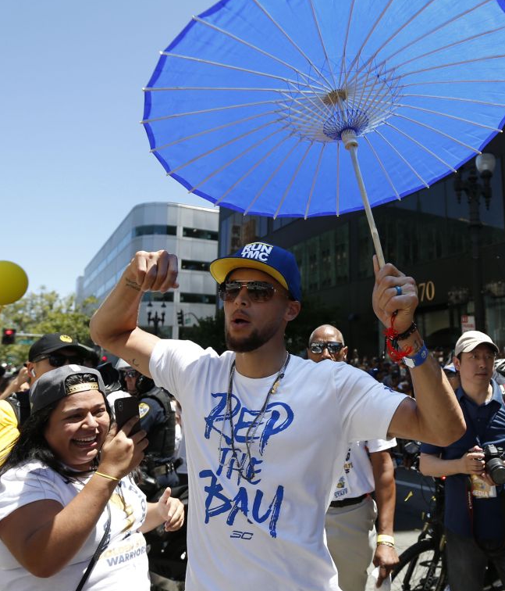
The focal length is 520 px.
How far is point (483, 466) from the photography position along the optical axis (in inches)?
132

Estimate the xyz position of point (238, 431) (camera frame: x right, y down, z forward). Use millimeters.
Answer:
(-54, 518, 2036)

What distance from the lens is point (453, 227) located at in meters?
22.8

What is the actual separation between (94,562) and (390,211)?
26.2m

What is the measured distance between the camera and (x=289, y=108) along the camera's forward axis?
2.58 meters

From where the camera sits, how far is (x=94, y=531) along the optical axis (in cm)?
215

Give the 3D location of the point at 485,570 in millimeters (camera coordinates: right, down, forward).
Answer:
(1524, 1795, 3528)

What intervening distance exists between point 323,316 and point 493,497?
25747 mm

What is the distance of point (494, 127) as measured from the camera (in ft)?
8.45

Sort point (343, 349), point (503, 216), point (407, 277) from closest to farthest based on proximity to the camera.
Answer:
point (407, 277) < point (343, 349) < point (503, 216)

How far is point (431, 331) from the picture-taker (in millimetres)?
24145

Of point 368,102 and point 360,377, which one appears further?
point 368,102

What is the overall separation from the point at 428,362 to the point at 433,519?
133 inches

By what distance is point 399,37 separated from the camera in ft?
7.70

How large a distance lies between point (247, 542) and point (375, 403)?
0.66 m

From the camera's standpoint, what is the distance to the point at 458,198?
13.3 meters

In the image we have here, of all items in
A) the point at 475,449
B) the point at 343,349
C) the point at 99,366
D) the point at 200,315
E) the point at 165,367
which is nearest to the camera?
the point at 165,367

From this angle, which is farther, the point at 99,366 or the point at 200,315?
the point at 200,315

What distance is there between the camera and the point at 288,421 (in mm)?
1972

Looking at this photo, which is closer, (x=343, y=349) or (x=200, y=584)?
(x=200, y=584)

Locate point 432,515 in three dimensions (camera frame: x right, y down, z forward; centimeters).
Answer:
(153, 186, 455)

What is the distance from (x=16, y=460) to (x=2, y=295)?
786 centimetres

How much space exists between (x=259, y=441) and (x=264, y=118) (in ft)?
5.23
